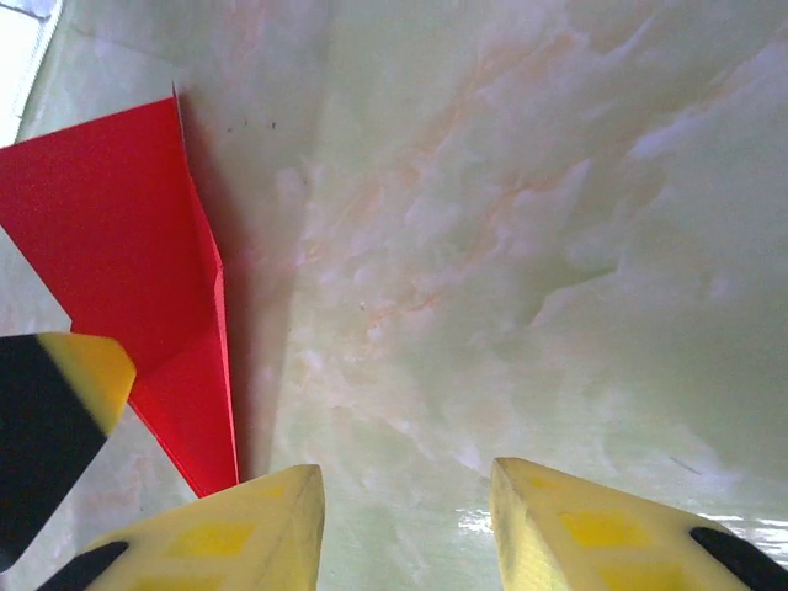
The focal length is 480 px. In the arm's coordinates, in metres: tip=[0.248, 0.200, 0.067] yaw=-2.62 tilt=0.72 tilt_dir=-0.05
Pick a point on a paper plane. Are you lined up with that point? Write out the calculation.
Paper plane: pixel (117, 234)
Spot straight below the gripper: (520, 410)
Gap right in the image: about -0.171 m
Gap up in the image: about 0.059 m
Image right, in the arm's axes = (cos(yaw), sin(yaw)) = (cos(-2.62), sin(-2.62)) = (-0.867, -0.498)
Image up, in the arm's axes = (-sin(yaw), cos(yaw)) = (0.498, -0.867)
Move = gap right * image right + gap up * image up = -0.171 * (-0.867, -0.498) + 0.059 * (0.498, -0.867) = (0.178, 0.034) m
Target = tip + move = (0.248, 0.200) + (0.178, 0.034) = (0.426, 0.234) m
Length of the move = sqrt(0.178^2 + 0.034^2) = 0.181 m
Lined up (within 0.02 m)? 0.181 >= 0.02, so no
